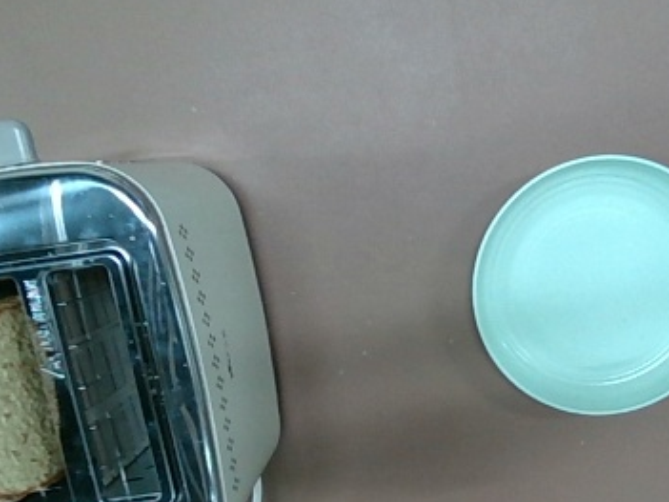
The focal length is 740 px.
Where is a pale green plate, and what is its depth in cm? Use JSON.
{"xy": [607, 266], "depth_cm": 57.2}
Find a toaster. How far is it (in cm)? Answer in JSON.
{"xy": [124, 260], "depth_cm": 39.9}
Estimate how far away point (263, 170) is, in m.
0.56
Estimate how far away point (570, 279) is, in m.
0.57
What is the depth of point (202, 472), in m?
0.43
